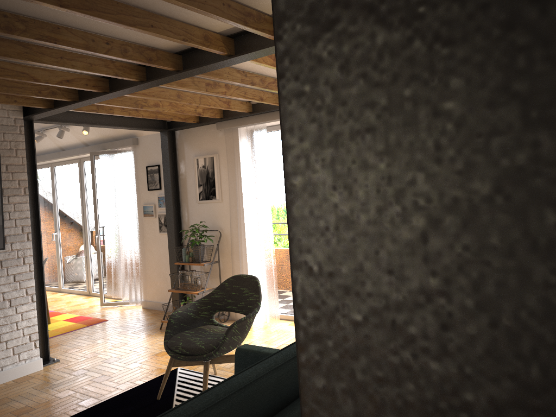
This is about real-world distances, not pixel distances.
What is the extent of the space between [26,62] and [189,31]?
101 centimetres

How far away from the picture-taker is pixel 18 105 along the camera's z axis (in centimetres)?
408

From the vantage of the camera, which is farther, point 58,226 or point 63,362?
point 58,226

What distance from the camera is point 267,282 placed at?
5.31 meters

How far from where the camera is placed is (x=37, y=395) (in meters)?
3.87

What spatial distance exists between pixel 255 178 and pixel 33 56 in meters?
2.89

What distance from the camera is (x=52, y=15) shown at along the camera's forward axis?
8.20 feet

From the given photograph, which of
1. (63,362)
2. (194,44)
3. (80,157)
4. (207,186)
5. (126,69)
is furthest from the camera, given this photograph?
(80,157)

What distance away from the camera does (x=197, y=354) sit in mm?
3360

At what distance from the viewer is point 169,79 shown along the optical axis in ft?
11.2

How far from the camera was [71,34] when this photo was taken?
2.67 metres

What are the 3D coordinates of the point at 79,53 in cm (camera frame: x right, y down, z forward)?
(-130, -88, 316)

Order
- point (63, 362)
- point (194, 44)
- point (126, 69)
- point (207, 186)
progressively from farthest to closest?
point (207, 186) > point (63, 362) > point (126, 69) > point (194, 44)

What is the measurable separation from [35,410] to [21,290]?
1.20m

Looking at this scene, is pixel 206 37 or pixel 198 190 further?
pixel 198 190

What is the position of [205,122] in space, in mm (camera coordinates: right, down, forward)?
(-850, -770, 5643)

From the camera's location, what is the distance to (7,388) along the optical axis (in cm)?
406

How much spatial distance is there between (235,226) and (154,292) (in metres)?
1.80

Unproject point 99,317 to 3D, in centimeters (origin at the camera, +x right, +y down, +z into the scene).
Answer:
(-235, 170, 631)

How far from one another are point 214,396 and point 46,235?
789 centimetres

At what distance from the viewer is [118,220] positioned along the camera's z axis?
22.5 ft

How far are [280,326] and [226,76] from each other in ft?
9.56

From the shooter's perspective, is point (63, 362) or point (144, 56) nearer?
point (144, 56)
